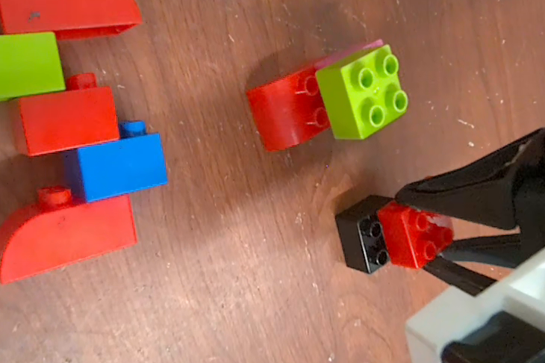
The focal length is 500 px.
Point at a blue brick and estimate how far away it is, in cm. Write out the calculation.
Location: (119, 166)
Edge pixels: (66, 172), (162, 149)
Apparent size = √((162 − 66)² + (172 − 149)²) = 99 px
Real size ≈ 3.5 cm
Depth = focal length × real size ÷ apparent size = 500 × 3.5 ÷ 99 = 17.7 cm
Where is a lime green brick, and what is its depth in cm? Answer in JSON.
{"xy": [7, 66], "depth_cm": 16.7}
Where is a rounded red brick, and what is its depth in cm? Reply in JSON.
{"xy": [60, 2], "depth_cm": 17.6}
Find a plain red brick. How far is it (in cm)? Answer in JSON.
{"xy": [66, 119], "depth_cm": 17.8}
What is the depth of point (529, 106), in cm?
40.2
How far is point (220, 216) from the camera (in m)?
0.250
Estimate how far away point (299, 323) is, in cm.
28.1
